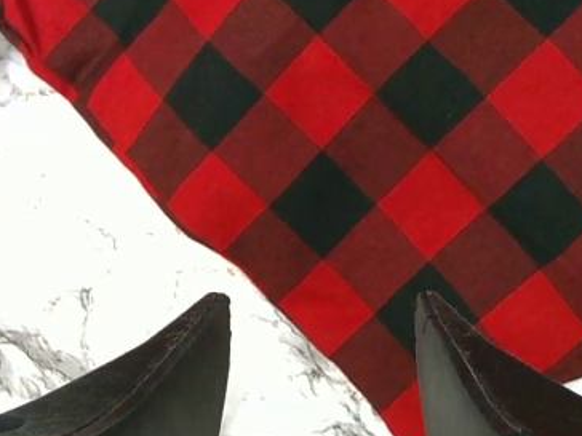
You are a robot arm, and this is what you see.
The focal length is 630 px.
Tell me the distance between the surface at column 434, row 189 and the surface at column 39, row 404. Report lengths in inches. Approximately 9.7 in.
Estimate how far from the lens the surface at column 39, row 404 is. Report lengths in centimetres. Approximately 8.7 cm.
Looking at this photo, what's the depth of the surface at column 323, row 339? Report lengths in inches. Approximately 12.8 in.
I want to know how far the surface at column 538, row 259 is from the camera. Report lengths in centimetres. Approximately 29.5 cm.
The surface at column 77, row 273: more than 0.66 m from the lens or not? No.
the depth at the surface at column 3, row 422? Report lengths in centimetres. Approximately 8.0 cm.
